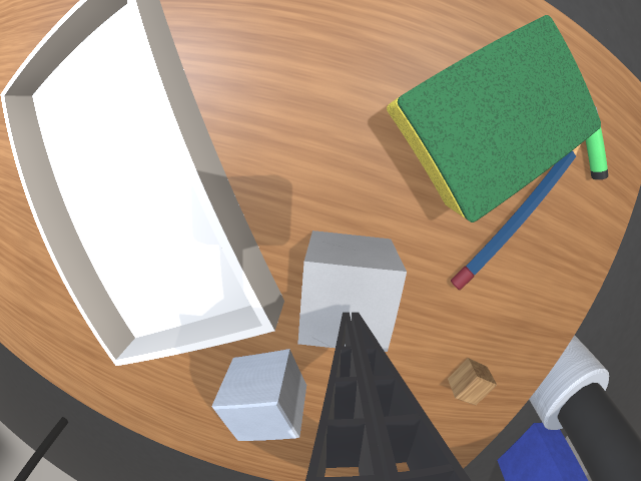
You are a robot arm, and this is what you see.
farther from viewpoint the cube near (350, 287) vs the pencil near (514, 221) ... The pencil
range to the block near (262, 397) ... 16.9 cm
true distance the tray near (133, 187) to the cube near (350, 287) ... 15.5 cm
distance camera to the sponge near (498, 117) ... 12.0 cm
